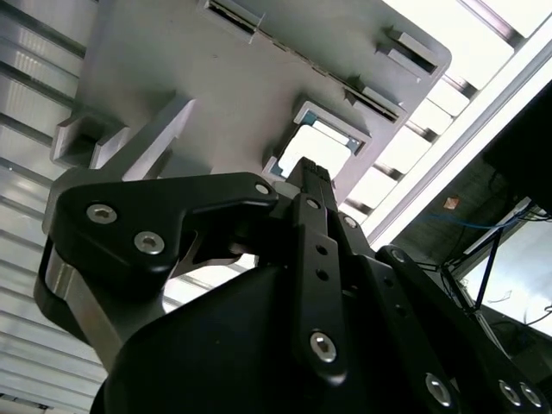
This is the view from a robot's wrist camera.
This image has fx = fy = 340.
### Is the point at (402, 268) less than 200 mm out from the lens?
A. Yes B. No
A

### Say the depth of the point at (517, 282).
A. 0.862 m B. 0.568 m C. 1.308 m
C

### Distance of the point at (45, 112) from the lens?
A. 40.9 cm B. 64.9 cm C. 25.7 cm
C

